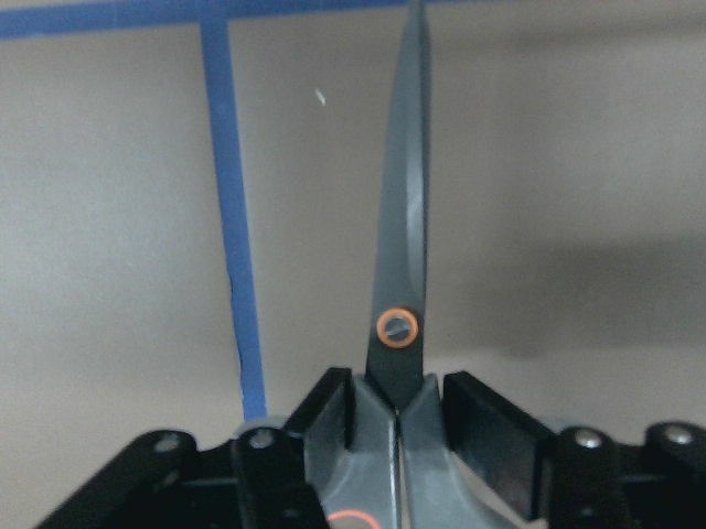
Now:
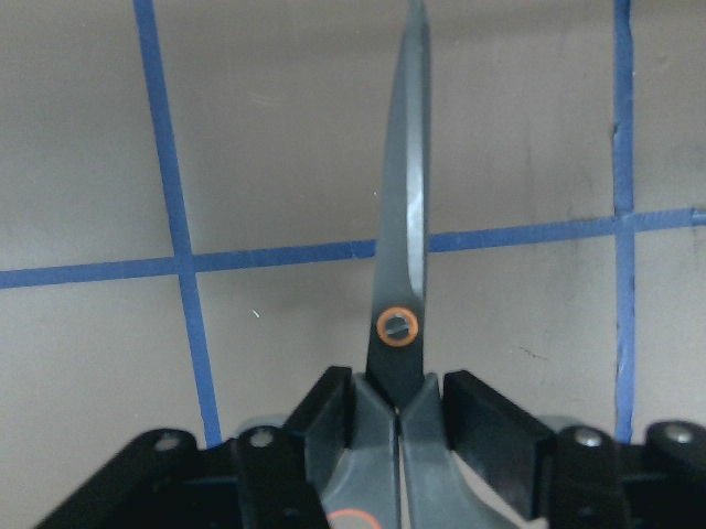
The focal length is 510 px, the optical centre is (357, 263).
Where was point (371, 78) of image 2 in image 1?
out of view
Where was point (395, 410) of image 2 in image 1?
moved
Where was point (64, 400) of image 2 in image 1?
[46, 202]
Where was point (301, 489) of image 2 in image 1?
on the gripper
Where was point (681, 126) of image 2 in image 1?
out of view
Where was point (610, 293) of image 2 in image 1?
out of view
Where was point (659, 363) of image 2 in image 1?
out of view
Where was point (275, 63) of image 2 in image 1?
out of view
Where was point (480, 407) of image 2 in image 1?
on the gripper
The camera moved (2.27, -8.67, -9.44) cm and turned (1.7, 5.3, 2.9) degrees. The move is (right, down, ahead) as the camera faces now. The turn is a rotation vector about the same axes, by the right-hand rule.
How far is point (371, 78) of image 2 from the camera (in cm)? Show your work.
In image 1: out of view, so can't triangulate
Estimated depth ≈ 25.9 cm
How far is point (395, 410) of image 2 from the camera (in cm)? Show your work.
In image 1: it moved, so can't triangulate
Estimated depth ≈ 13.6 cm
